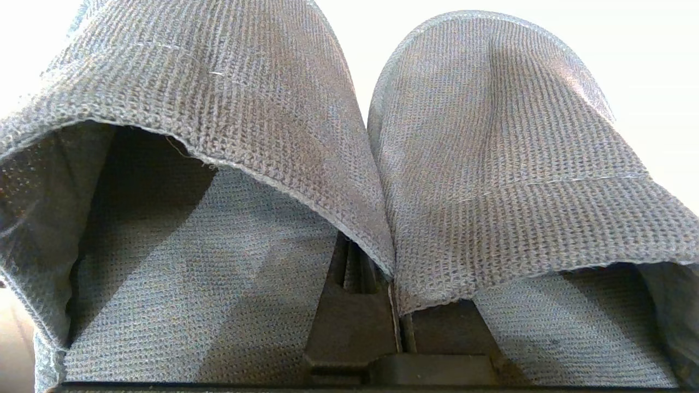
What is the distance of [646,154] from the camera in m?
0.496

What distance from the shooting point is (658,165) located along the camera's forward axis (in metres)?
0.500
